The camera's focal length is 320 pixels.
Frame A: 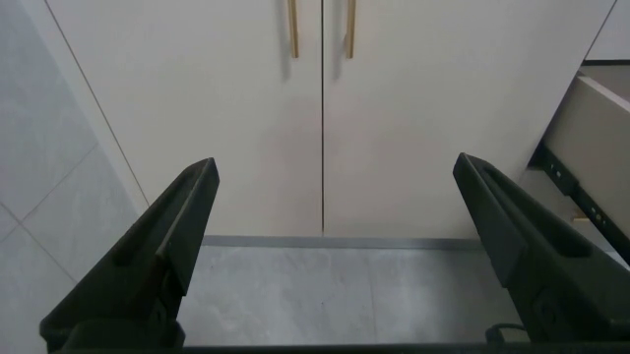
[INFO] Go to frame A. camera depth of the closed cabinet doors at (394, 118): 59 cm
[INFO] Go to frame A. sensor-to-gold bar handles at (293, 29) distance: 47 cm
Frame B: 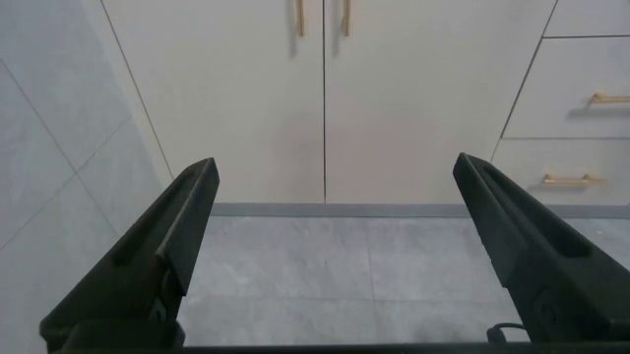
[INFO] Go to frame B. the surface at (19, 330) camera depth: 48 cm
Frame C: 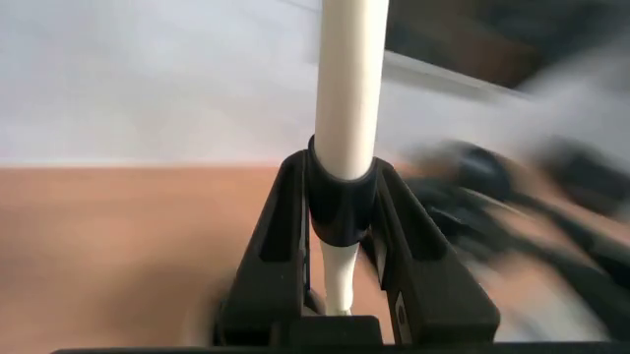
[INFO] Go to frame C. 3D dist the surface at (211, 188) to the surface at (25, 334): 40 cm
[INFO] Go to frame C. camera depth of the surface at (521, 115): 129 cm
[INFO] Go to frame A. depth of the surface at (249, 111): 59 cm
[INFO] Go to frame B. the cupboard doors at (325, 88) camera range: 69 cm
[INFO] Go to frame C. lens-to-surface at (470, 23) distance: 79 cm
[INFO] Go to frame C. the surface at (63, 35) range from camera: 50 cm
